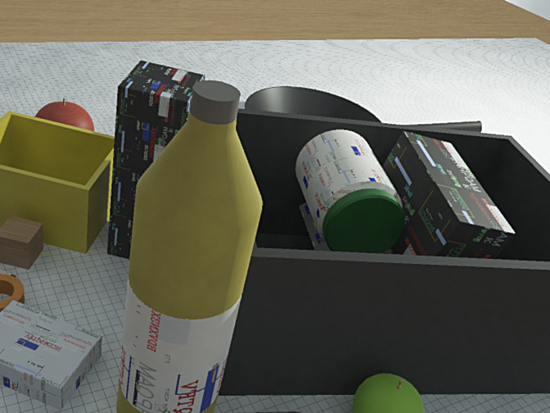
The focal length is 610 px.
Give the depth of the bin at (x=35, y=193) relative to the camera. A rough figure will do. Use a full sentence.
The bin at (x=35, y=193) has a depth from the camera of 66 cm.
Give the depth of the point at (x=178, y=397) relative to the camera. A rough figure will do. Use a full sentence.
The point at (x=178, y=397) has a depth from the camera of 48 cm.
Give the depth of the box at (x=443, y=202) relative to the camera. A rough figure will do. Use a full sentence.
The box at (x=443, y=202) has a depth from the camera of 59 cm.
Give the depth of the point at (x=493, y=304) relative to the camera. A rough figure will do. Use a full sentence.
The point at (x=493, y=304) has a depth from the camera of 56 cm.
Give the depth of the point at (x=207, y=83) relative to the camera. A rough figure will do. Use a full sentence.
The point at (x=207, y=83) has a depth from the camera of 39 cm.
